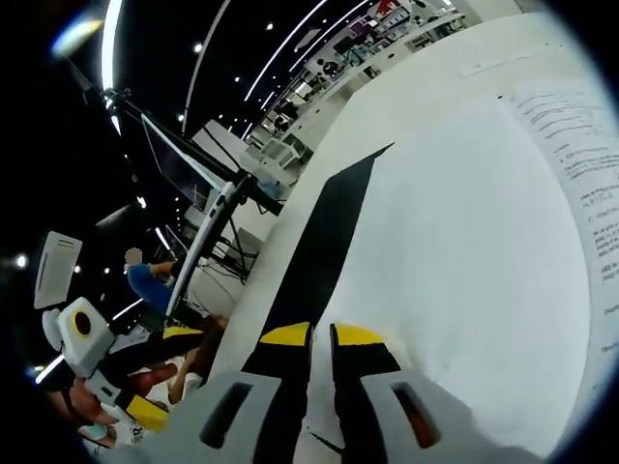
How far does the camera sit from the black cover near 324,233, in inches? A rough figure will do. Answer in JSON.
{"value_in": 10}
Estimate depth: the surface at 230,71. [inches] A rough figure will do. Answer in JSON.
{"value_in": 117}
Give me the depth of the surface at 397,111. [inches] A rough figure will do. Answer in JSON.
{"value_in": 11}
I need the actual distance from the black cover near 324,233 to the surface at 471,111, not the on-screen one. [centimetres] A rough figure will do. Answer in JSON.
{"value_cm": 23}
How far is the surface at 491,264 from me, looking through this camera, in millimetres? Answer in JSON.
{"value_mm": 77}
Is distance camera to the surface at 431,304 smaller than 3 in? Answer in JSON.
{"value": false}
